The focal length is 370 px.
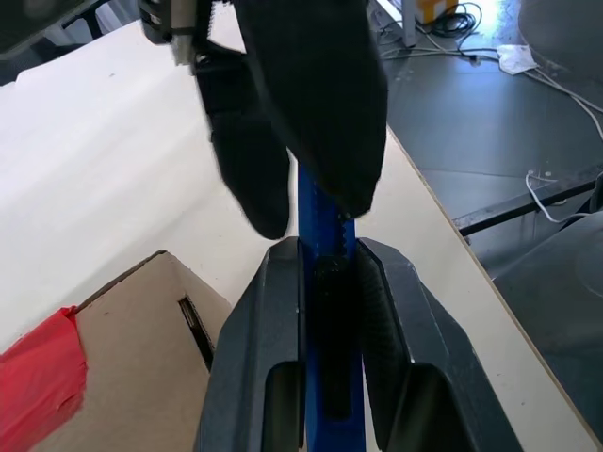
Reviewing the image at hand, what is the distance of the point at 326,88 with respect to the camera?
0.072 meters

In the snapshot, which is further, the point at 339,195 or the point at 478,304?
the point at 478,304

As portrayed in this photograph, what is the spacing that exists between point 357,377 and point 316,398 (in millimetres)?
11

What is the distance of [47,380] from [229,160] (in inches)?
4.41

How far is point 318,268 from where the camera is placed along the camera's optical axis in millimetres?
84

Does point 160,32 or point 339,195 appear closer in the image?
point 339,195

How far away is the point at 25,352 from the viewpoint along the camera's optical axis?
0.506 feet

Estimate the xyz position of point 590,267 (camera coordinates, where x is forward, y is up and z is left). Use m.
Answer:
(0.296, -0.033, -0.234)

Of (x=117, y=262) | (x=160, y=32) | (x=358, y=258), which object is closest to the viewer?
(x=358, y=258)

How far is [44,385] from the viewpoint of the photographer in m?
0.143

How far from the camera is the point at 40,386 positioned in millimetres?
143

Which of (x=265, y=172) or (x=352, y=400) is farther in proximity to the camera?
(x=265, y=172)

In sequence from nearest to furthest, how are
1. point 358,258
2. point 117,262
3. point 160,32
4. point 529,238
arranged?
point 358,258, point 160,32, point 117,262, point 529,238

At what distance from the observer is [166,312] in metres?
0.147

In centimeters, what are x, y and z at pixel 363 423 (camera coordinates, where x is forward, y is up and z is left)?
(8.6, -4.6, -1.4)

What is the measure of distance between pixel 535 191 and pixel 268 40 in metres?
1.049

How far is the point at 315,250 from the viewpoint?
8.7cm

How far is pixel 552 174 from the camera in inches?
38.55

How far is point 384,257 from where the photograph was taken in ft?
0.260

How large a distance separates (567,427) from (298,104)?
0.157m

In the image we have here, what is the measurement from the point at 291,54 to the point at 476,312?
0.506ft

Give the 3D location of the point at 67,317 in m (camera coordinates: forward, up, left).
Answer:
(0.155, -0.038, 0.099)

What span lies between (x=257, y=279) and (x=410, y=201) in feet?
0.561
